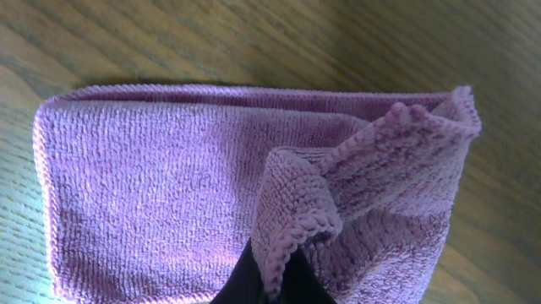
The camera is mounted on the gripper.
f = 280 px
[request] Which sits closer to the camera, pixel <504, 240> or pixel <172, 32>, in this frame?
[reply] pixel <172, 32>
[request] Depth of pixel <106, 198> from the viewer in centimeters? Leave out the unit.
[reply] 13.0
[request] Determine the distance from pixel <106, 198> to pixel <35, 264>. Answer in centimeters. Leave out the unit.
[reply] 4.8
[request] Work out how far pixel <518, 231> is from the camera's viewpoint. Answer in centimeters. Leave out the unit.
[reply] 18.2
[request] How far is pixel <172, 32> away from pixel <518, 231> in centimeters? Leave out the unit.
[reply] 24.5
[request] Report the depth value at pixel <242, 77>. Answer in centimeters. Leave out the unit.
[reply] 13.7
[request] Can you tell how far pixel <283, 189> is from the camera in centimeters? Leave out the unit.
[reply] 8.5
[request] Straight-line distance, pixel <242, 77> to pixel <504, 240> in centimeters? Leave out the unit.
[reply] 20.0
